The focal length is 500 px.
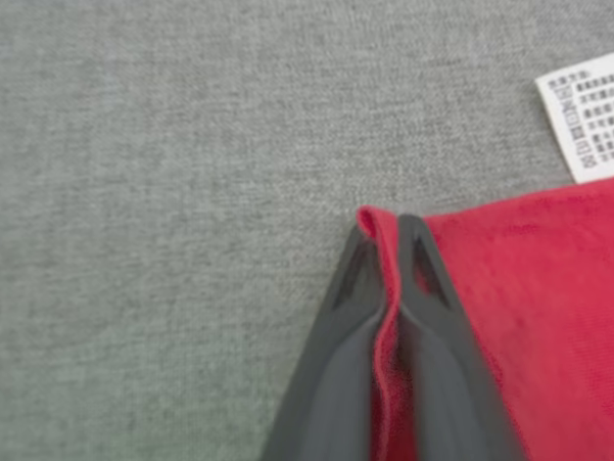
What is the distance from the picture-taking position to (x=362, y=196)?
0.334 feet

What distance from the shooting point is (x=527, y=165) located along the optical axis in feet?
0.32

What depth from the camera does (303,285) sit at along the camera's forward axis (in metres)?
0.10

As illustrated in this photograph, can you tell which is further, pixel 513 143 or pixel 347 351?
pixel 513 143

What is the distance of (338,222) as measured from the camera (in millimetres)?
101

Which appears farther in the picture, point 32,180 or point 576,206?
point 32,180

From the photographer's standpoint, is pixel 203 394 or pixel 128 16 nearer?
pixel 203 394

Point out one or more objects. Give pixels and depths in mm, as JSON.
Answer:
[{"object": "little white label", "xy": [613, 111], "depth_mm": 99}]

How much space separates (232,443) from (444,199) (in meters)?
0.06

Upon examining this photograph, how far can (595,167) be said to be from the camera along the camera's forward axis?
0.10 metres

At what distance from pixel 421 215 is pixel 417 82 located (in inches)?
1.27

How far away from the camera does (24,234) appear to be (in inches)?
4.37

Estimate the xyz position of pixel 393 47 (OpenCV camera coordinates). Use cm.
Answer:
(2.0, -4.3, 11.3)

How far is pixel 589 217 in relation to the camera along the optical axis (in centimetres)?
9.1

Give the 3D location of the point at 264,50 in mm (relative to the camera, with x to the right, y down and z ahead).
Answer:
(-10, -42, 118)

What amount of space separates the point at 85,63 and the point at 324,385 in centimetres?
9.7

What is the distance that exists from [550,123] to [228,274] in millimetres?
74

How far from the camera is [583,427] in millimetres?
79
